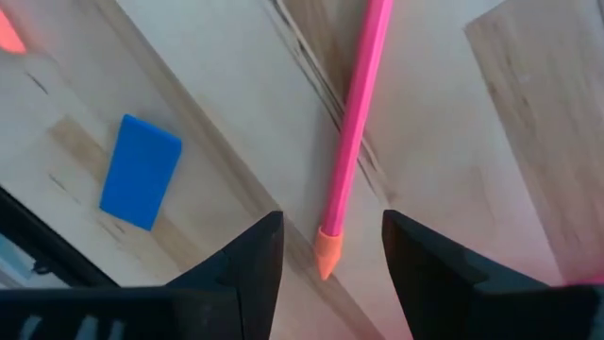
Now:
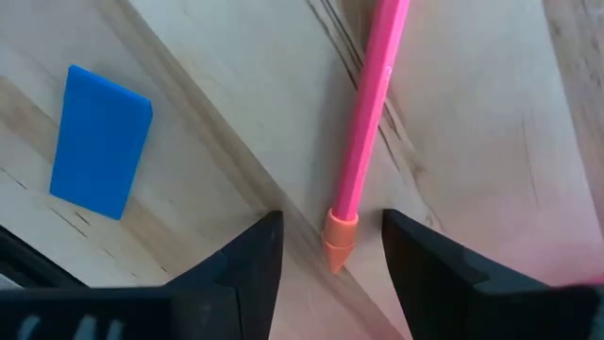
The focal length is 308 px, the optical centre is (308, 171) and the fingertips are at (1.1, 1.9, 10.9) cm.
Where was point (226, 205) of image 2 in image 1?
[236, 222]
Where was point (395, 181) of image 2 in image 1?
[374, 204]
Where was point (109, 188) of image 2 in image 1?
[144, 204]
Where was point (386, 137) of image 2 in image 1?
[365, 169]
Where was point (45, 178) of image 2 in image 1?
[96, 196]
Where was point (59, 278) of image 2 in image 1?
[97, 278]
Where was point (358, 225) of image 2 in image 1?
[343, 240]
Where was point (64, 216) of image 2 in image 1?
[106, 227]
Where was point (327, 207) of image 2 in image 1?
[318, 224]
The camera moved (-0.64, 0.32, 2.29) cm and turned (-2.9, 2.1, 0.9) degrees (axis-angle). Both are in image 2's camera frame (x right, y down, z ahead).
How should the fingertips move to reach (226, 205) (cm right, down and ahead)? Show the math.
Same point in image 1: (236, 222)
Lens distortion: small
Corrected for the turn = (236, 222) rotated by (2.9, -2.1, -0.9) degrees = (225, 208)
Shift in y = 208 - 205 = 3 px, too small to triangulate
Estimated depth: about 10.1 cm
Right of the camera = (x - centre x) * depth / focal length = (226 - 308) * 10.1 / 308 = -2.7 cm
Down from the camera = (y - centre y) * depth / focal length = (205 - 171) * 10.1 / 308 = 1.1 cm
From the fingertips = (right, down, depth) - fingertips = (-2.7, 1.1, 10.1) - (1.1, 1.9, 10.9) = (-3.8, -0.8, -0.8) cm
Between the fingers? maybe
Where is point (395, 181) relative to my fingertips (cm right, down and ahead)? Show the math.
Same point in image 1: (374, 204)
Lens distortion: small
Corrected for the turn = (374, 204) rotated by (2.9, -2.1, -0.9) degrees = (362, 187)
Shift in x = 362 - 395 = -33 px
Pixels from centre = 362 - 308 = 54 px
Depth = (focal length * move right - pixels from centre * move ahead) / shift = (308 * (-0.64) - 54 * 2.29) / (-33) = (-197.12 - 123.66) / (-33) = -320.78 / (-33) = 9.7 cm
Right of the camera = (x - centre x) * depth / focal length = (395 - 308) * 9.7 / 308 = 2.7 cm
Down from the camera = (y - centre y) * depth / focal length = (181 - 171) * 9.7 / 308 = 0.3 cm
From the fingertips = (right, down, depth) - fingertips = (2.7, 0.3, 9.7) - (1.1, 1.9, 10.9) = (1.6, -1.6, -1.2) cm
Between the fingers? no
